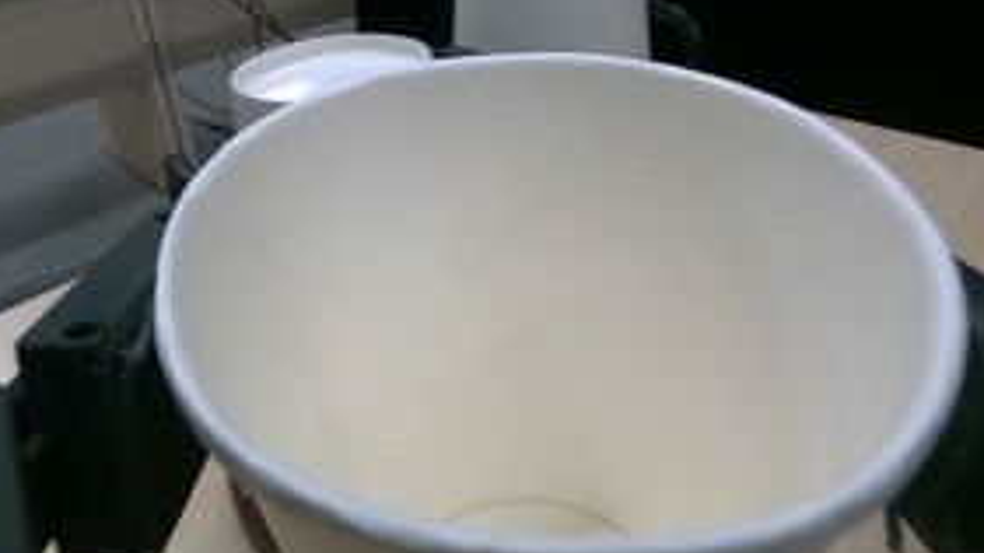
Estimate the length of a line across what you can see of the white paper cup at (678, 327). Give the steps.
Real span ~ 6.5 cm
Edges: (159, 327), (964, 327)
Apparent span = 964 - 159 = 805 px
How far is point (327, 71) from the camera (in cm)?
19.5
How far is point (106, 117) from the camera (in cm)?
191.5
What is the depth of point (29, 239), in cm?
169.4
